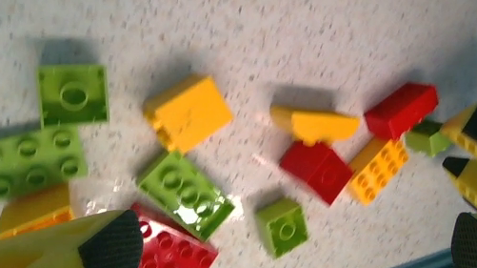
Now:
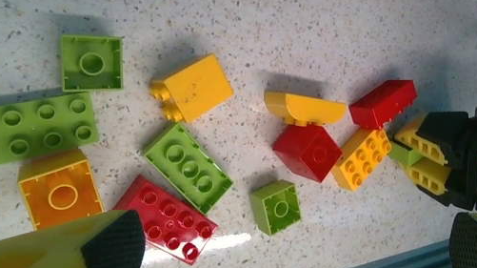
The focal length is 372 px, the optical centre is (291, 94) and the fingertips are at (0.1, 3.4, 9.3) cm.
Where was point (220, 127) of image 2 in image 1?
[221, 146]
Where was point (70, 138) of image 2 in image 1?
[56, 174]
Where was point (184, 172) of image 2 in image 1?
[182, 198]
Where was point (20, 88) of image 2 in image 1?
out of view
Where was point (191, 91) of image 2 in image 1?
[186, 119]
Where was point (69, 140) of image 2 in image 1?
[54, 176]
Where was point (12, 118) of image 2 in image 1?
out of view
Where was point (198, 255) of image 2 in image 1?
out of view
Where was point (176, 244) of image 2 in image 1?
out of view
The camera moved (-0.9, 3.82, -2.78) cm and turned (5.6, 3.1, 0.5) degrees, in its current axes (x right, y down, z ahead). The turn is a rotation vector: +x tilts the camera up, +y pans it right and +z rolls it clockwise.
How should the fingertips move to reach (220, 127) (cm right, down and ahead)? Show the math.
Match in image 1: (221, 146)
Lens distortion: small
With the camera's turn undone = (221, 146) rotated by (-5.6, -3.1, -0.5) degrees = (199, 185)
Parallax in y = 185 - 127 = 58 px
Pixels from centre = 185 - 94 = 91 px
Depth = (focal length × move down - pixels from centre × move ahead) / parallax = (372 × 3.82 - 91 × (-2.78)) / 58 = (1421.04 - (-252.98)) / 58 = 1674.02 / 58 = 28.9 cm
Right of the camera = (x - centre x) × depth / focal length = (220 - 291) × 28.9 / 372 = -5.5 cm
Down from the camera = (y - centre y) × depth / focal length = (127 - 94) × 28.9 / 372 = 2.6 cm
From the fingertips = (right, down, depth) - fingertips = (-5.5, 2.6, 28.9) - (0.1, 3.4, 9.3) = (-5.6, -0.8, 19.6) cm
If I closed now, would that point be between the fingertips? no
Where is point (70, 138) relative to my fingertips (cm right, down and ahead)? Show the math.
Match in image 1: (56, 174)
Lens distortion: small
With the camera's turn undone = (56, 174) rotated by (-5.6, -3.1, -0.5) degrees = (21, 219)
Parallax in y = 219 - 138 = 81 px
Pixels from centre = 219 - 94 = 125 px
Depth = (focal length × move down - pixels from centre × move ahead) / parallax = (372 × 3.82 - 125 × (-2.78)) / 81 = (1421.04 - (-347.5)) / 81 = 1768.54 / 81 = 21.8 cm
Right of the camera = (x - centre x) × depth / focal length = (70 - 291) × 21.8 / 372 = -13.0 cm
Down from the camera = (y - centre y) × depth / focal length = (138 - 94) × 21.8 / 372 = 2.6 cm
From the fingertips = (right, down, depth) - fingertips = (-13.0, 2.6, 21.8) - (0.1, 3.4, 9.3) = (-13.1, -0.8, 12.5) cm
If I closed now, would that point be between the fingertips? no
